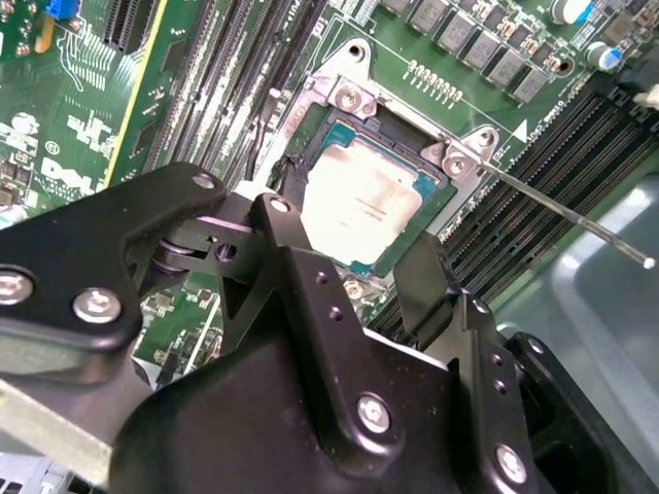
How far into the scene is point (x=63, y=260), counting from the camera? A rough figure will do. The distance from the camera to point (x=63, y=260) is 0.07 m.
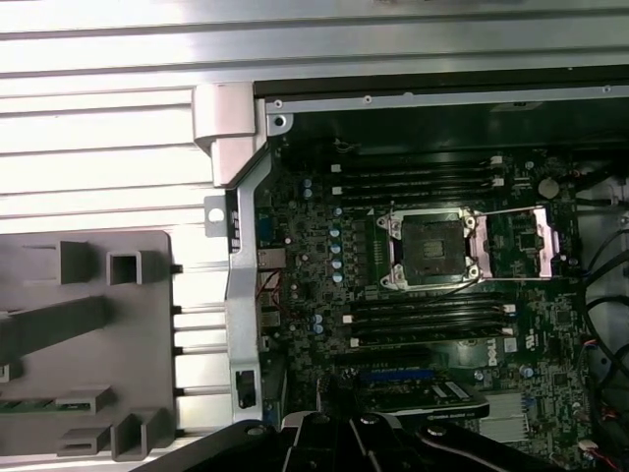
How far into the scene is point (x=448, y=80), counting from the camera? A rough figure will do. The distance from the camera to point (x=448, y=80) is 0.22 m.
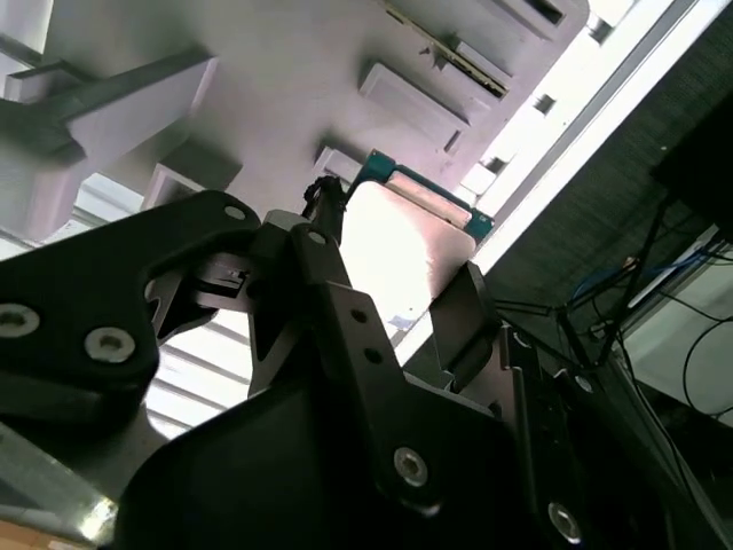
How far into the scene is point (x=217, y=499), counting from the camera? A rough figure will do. The distance from the camera to point (x=217, y=499) is 0.06 m.
